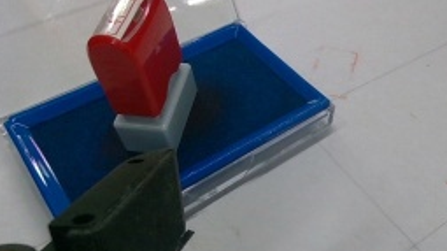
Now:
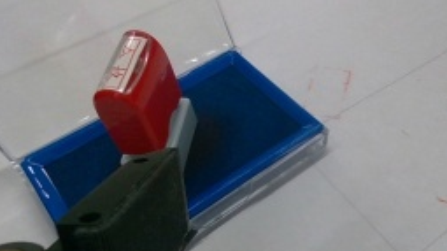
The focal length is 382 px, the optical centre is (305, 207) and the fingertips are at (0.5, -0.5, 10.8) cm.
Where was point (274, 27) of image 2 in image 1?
[281, 5]
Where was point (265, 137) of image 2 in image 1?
[268, 110]
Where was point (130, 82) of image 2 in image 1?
[129, 30]
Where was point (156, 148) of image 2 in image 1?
[153, 111]
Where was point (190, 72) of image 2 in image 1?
[190, 43]
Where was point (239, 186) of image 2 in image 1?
[238, 158]
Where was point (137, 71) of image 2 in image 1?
[137, 20]
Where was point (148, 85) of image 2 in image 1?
[148, 37]
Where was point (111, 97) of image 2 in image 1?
[107, 44]
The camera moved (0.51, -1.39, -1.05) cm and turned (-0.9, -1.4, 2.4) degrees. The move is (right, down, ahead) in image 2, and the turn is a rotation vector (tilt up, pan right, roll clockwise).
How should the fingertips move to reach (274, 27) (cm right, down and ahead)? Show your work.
Same point in image 1: (281, 5)
Lens distortion: small
With the camera's turn undone = (281, 5) rotated by (0.9, 1.4, -2.4) degrees = (282, -1)
Parallax in y = -1 - 27 = -28 px
Pixels from centre = -1 - 207 = -208 px
Depth = (focal length * move down - pixels from centre * move ahead) / parallax = (382 * (-1.39) - (-208) * (-1.05)) / (-28) = (-530.98 - 218.4) / (-28) = -749.38 / (-28) = 26.8 cm
Right of the camera = (x - centre x) * depth / focal length = (274 - 305) * 26.8 / 382 = -2.2 cm
Down from the camera = (y - centre y) * depth / focal length = (27 - 207) * 26.8 / 382 = -12.6 cm
Offset = (right, down, depth) - fingertips = (-2.2, -12.6, 26.8) - (0.5, -0.5, 10.8) = (-2.7, -12.1, 16.0) cm
Would closing now pinch that exact spot? no
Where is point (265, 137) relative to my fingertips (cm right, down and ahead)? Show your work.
Same point in image 1: (268, 110)
Lens distortion: small
With the camera's turn undone = (268, 110) rotated by (0.9, 1.4, -2.4) degrees = (273, 105)
Parallax in y = 105 - 137 = -32 px
Pixels from centre = 105 - 207 = -102 px
Depth = (focal length * move down - pixels from centre * move ahead) / parallax = (382 * (-1.39) - (-102) * (-1.05)) / (-32) = (-530.98 - 107.1) / (-32) = -638.08 / (-32) = 19.9 cm
Right of the camera = (x - centre x) * depth / focal length = (265 - 305) * 19.9 / 382 = -2.1 cm
Down from the camera = (y - centre y) * depth / focal length = (137 - 207) * 19.9 / 382 = -3.6 cm
Offset = (right, down, depth) - fingertips = (-2.1, -3.6, 19.9) - (0.5, -0.5, 10.8) = (-2.6, -3.1, 9.1) cm
Would closing now pinch that exact spot? no
